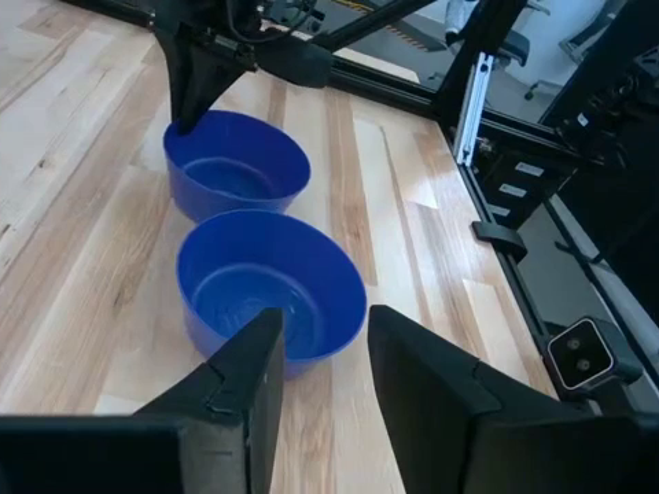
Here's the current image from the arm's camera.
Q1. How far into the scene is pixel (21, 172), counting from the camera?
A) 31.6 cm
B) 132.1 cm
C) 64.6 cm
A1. A)

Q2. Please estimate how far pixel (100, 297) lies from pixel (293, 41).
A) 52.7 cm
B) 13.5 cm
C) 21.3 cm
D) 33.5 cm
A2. C)

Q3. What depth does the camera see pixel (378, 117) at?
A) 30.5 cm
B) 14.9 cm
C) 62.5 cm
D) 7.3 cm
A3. C)

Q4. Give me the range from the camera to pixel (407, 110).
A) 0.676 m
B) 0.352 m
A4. A)

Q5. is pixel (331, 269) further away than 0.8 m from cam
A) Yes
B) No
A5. B)

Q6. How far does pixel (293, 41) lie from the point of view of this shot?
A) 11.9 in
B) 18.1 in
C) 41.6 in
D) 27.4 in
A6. A)

